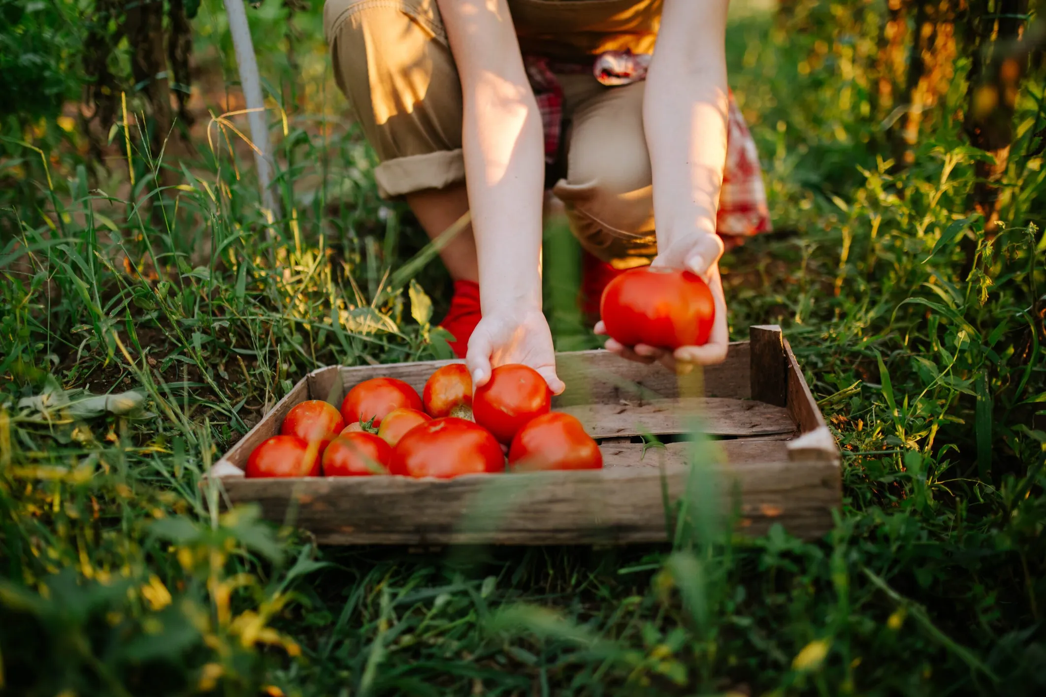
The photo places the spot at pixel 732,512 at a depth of 26 inches.
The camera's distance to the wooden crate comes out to 27 inches.
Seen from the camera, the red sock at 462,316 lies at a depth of 43 inches.
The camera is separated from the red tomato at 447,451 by 29 inches.
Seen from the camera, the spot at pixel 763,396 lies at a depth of 37 inches.
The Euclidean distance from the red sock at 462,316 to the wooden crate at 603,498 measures 18 inches.
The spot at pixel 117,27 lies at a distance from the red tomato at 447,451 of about 29 inches.
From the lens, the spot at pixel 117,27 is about 44 inches away.
